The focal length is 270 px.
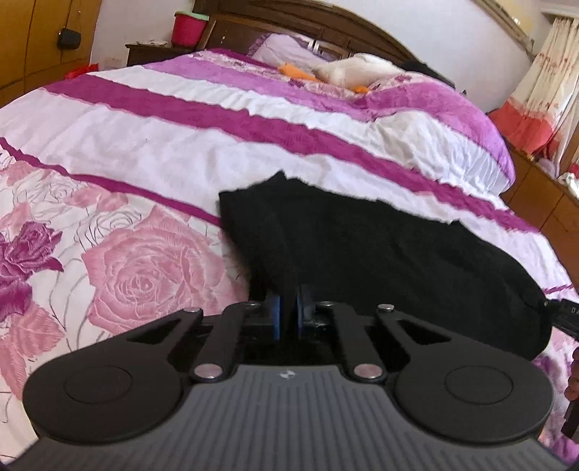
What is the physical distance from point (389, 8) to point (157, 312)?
231.8 cm

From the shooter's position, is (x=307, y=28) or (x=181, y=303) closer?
(x=181, y=303)

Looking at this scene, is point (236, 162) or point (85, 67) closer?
point (236, 162)

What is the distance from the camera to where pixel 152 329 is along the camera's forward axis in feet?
0.258

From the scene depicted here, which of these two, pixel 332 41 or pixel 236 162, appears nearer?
pixel 236 162

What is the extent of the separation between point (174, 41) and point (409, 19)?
1769 mm

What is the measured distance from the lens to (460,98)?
88.9 cm

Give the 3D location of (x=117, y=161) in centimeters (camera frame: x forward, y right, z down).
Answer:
(26.2, -19.9, -7.6)

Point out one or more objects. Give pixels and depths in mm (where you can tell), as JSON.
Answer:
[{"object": "black knitted garment", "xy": [380, 249]}, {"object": "dark headboard", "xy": [325, 21], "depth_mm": 1544}, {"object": "red bucket", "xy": [188, 26], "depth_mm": 1388}, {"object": "white plush toy", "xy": [358, 71], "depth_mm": 1263}]

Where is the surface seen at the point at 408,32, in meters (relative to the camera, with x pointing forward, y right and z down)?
(1.564, 0.934, -1.520)

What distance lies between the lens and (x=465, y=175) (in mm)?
796

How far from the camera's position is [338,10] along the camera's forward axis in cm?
147.4

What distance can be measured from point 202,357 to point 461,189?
0.814 metres

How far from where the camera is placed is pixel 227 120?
18.69 inches

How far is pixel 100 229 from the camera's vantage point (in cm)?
18.1

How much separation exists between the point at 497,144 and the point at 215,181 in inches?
41.24

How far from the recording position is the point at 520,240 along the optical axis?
1.697 feet

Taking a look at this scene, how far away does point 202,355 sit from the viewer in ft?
0.213
